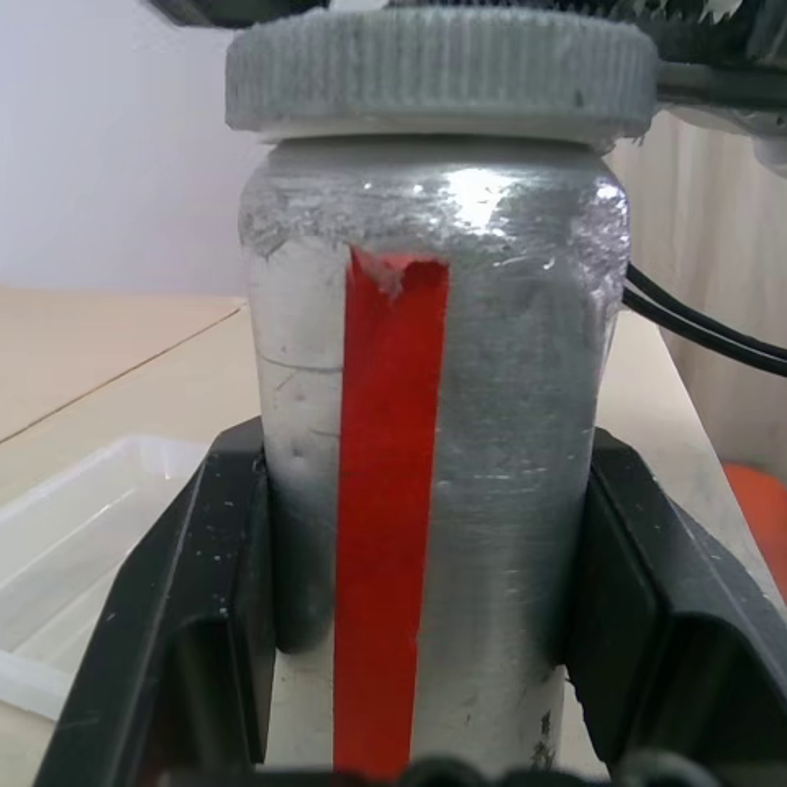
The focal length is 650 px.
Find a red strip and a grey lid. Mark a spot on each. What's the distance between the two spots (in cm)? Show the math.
Red strip: at (395, 294), depth ≈ 6.0 cm
Grey lid: at (500, 72), depth ≈ 5.6 cm
Offset across the image ≈ 2.1 cm
Depth offset = 6.0 − 5.6 = 0.4 cm
Straight-line distance = √(offset across the image² + depth offset²) = √(2.1² + 0.4²) = 2.1 cm
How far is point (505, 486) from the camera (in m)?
0.07
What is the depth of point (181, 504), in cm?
7.3
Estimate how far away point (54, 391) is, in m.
0.44
